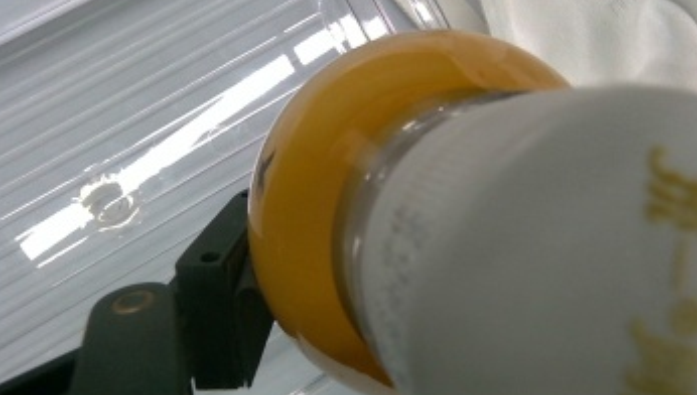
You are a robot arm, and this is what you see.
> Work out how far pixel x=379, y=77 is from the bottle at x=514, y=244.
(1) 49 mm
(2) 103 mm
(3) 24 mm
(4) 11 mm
1
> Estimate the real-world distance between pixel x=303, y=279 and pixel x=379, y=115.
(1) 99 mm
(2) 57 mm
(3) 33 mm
3
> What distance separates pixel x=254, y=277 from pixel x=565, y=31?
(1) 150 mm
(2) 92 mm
1
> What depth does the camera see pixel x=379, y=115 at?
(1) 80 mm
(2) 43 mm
1
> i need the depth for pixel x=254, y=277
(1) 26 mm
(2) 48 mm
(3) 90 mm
3
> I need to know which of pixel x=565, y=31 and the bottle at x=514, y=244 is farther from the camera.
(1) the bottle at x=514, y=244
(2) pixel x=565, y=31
2
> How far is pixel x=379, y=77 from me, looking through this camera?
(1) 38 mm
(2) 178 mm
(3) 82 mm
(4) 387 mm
3
